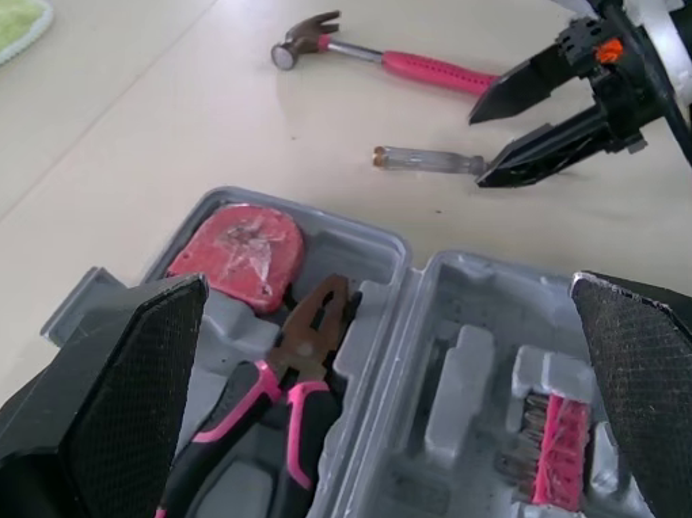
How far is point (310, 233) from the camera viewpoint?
0.946ft

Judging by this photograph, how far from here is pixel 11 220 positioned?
30.5 cm

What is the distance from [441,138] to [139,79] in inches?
8.89

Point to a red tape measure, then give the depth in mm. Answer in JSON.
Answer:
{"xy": [236, 251], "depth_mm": 270}

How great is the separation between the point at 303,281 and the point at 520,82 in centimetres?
17.6

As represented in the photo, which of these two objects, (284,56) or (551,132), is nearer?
(551,132)

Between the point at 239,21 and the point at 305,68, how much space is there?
0.290 ft

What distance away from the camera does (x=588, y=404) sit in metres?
0.23

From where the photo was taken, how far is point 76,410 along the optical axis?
6.0cm

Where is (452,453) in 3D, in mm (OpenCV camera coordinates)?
(43, 79, 219)

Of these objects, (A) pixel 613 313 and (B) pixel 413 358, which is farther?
(B) pixel 413 358

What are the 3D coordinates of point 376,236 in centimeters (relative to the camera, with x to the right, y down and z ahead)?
(1.6, -1.2, 28.2)

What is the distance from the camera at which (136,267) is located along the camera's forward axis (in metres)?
0.29

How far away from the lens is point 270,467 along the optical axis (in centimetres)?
21.9

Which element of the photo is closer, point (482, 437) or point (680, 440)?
point (680, 440)

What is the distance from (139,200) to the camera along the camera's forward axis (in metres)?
0.32

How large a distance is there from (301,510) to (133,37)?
1.259 ft

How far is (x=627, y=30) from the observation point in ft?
0.78
